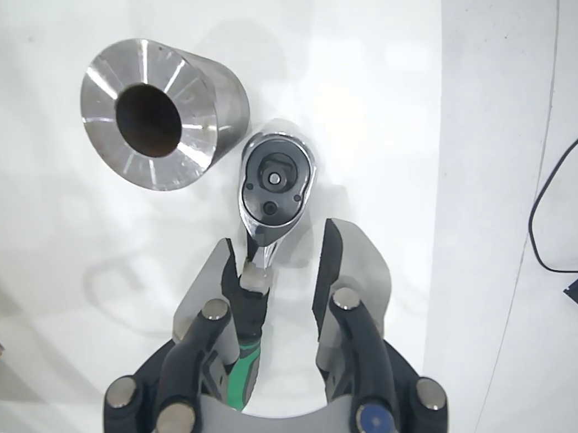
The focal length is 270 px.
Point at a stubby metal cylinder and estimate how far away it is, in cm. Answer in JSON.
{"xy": [183, 132], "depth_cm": 7.1}
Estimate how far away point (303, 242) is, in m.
0.149
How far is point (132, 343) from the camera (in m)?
0.201
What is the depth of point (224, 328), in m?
0.081
